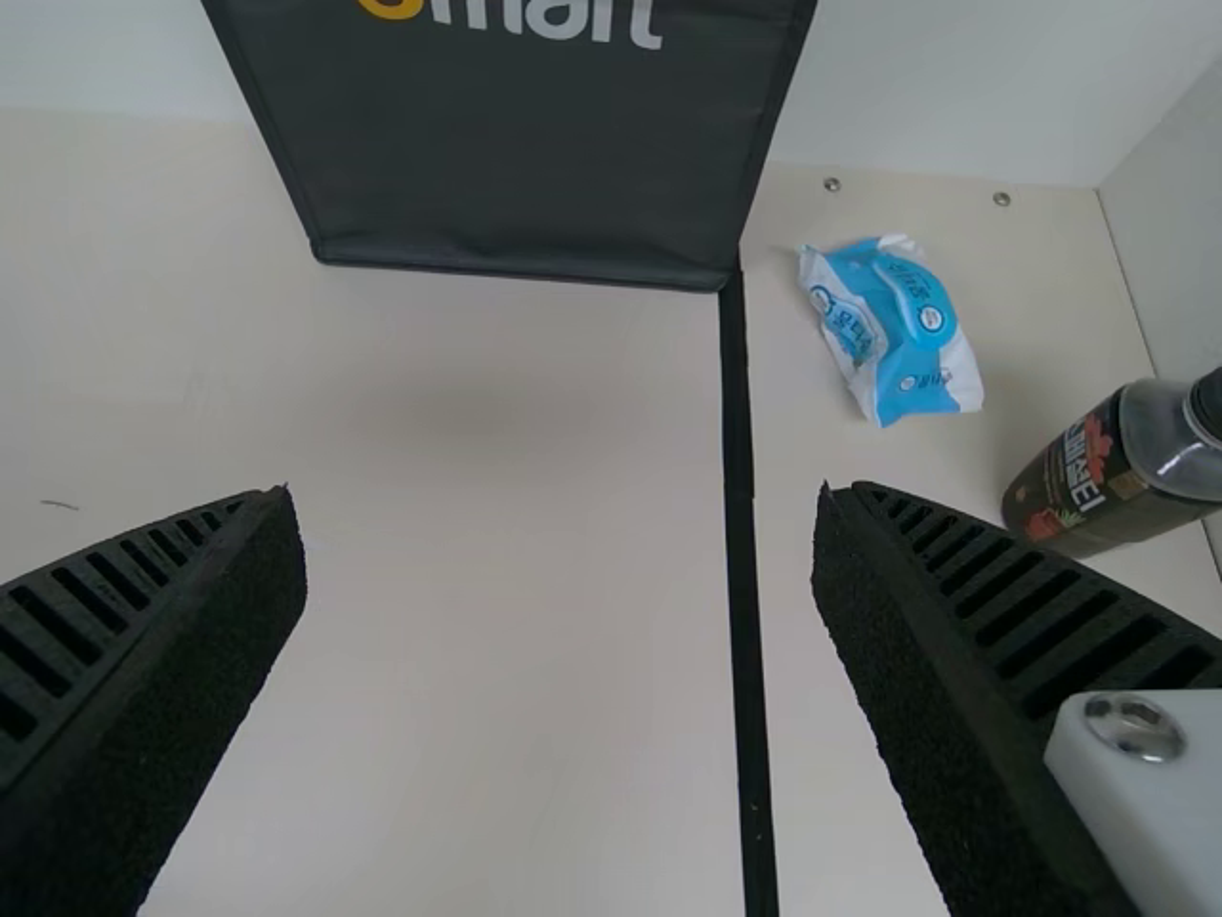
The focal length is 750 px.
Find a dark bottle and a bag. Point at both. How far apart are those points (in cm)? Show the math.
Dark bottle: at (1131, 472), depth ≈ 36.9 cm
Bag: at (527, 138), depth ≈ 42.9 cm
Offset in the image plane ≈ 36.1 cm
Depth offset = 42.9 − 36.9 = 6.0 cm
Distance = √(offset in the image plane² + depth offset²) = √(36.1² + 6.0²) = 36.6 cm
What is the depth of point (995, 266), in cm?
56.9
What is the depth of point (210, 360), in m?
0.486
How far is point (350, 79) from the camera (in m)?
0.397
